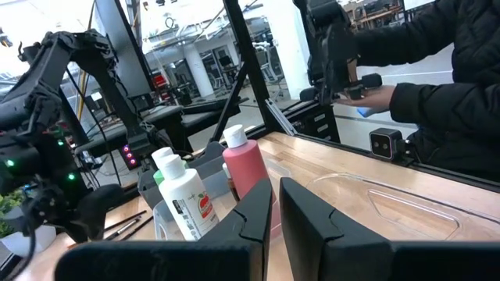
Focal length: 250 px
If the robot shifts sideways to the camera's right, does it go away from or toward the white cap at (170, 165)? -> away from
In the picture, is moving to the white cap at (170, 165) from the centre a move away from or towards the left edge? -> towards
